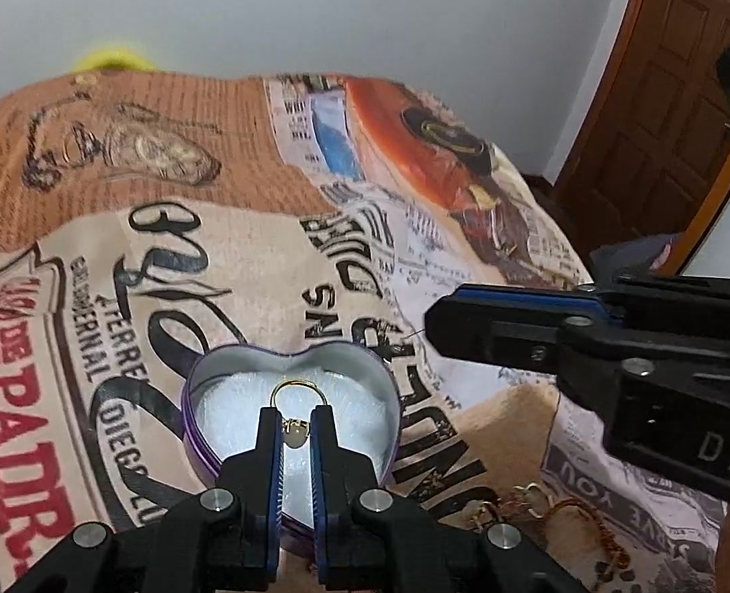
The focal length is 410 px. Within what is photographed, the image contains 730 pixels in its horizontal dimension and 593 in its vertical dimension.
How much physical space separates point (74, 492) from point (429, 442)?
0.588ft

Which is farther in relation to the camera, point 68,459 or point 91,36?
point 91,36

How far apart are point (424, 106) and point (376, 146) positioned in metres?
0.155

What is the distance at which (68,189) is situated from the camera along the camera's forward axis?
0.279 meters

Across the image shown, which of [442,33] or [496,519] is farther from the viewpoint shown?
[442,33]

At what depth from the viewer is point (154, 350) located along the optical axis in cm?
19.1

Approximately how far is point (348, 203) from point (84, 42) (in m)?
1.067

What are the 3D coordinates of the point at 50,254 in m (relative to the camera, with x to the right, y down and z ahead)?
(-0.250, -0.037, 0.261)

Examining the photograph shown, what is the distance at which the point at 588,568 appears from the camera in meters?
0.151

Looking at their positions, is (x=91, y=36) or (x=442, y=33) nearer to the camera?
(x=91, y=36)

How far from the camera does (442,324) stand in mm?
123

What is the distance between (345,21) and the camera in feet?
3.717

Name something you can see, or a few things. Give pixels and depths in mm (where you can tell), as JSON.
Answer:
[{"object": "gold hoop ring", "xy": [294, 393]}, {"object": "printed bedspread", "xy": [96, 300]}, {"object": "heart-shaped tin", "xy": [365, 379], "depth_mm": 209}]

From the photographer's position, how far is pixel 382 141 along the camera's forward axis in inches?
23.08

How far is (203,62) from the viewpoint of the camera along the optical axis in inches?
40.71

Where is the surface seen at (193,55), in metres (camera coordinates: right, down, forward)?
(-0.478, -0.733, 1.005)

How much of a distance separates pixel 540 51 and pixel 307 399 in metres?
1.957

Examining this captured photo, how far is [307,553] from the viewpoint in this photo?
0.152 meters
